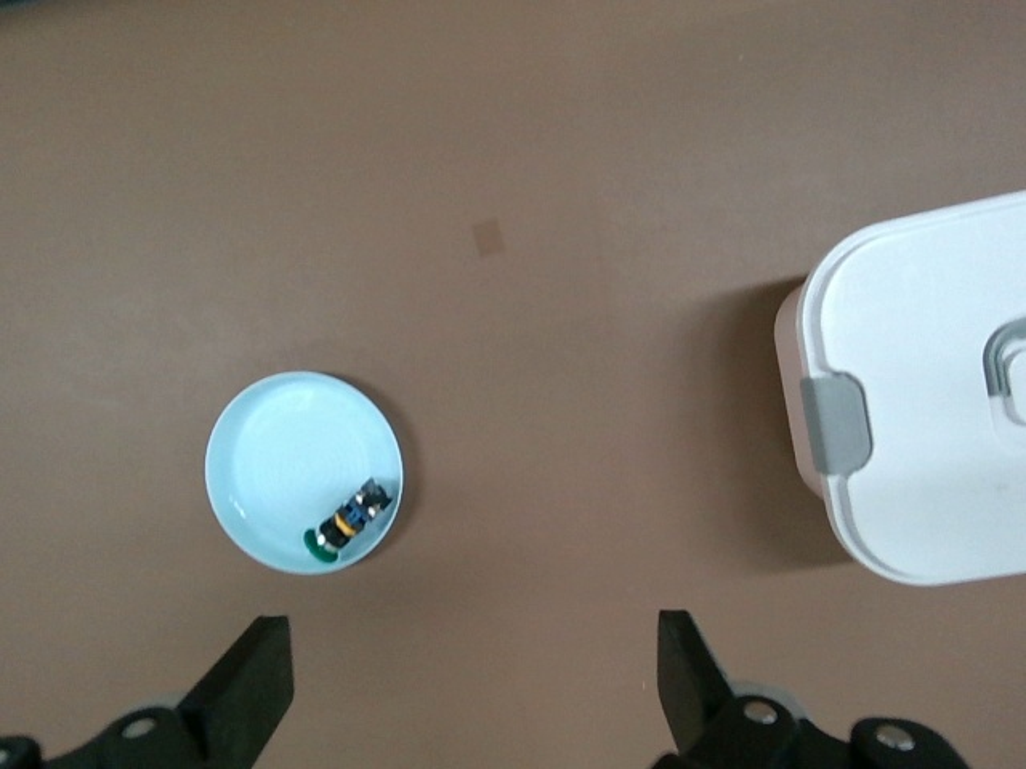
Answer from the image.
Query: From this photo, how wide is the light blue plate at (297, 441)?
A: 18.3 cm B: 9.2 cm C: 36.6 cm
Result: A
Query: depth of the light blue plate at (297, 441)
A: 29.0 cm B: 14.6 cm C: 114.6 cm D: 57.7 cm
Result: D
